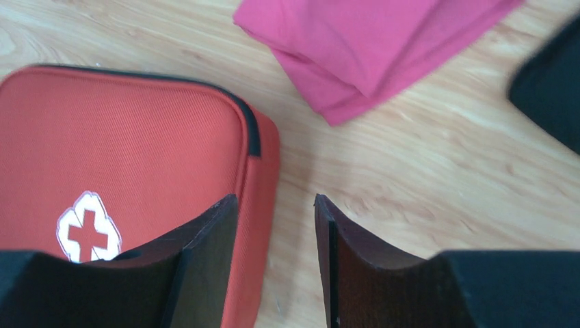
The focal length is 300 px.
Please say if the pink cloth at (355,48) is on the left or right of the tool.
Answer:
right
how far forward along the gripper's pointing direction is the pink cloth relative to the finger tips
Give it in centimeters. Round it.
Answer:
16
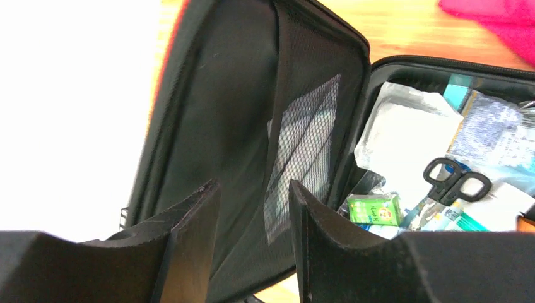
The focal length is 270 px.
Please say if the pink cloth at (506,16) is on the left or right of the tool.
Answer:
right
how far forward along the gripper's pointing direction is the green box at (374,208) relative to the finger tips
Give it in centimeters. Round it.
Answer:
8
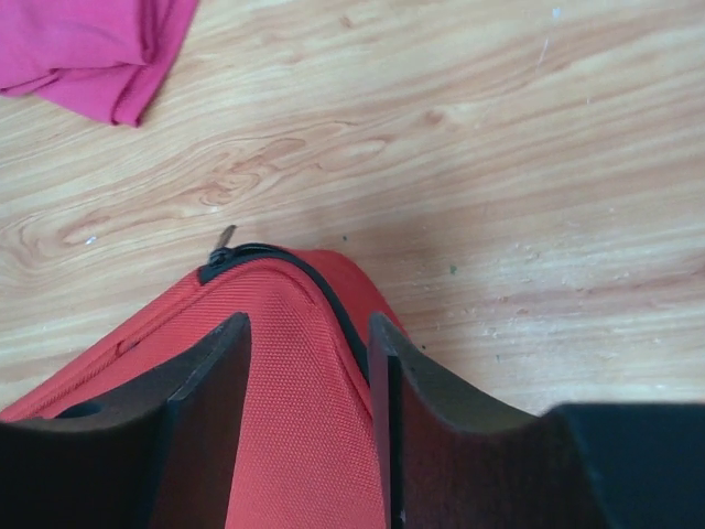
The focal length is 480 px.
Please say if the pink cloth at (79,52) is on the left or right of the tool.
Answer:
left
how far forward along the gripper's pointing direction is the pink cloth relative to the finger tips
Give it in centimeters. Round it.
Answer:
24
